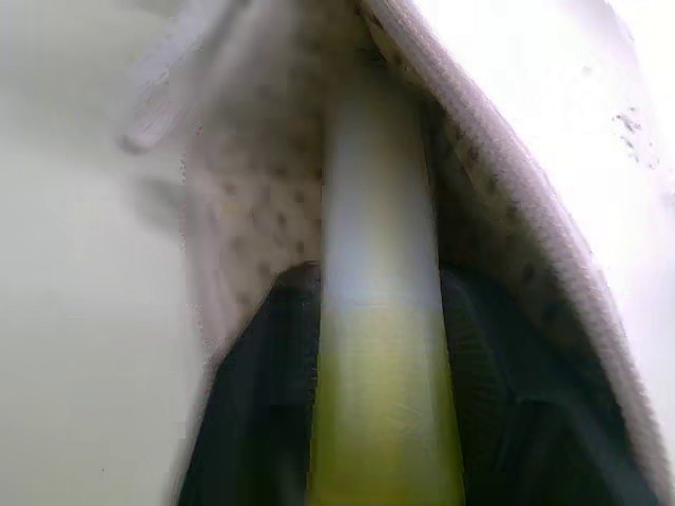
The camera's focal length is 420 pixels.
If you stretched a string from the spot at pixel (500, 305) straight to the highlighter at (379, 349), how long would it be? My estimate is 2.2 cm.
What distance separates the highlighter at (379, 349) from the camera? Looks like 7.1 cm.
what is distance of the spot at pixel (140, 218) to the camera 11.8 cm or so.
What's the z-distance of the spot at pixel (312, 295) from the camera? 7.7 cm.
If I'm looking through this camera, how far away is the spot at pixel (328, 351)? Approximately 7.1 cm.
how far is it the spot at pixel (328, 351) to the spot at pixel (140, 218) Around 7.6 cm, point to point.
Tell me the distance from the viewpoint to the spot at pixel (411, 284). The camera is 7.8 cm from the spot at pixel (411, 284).
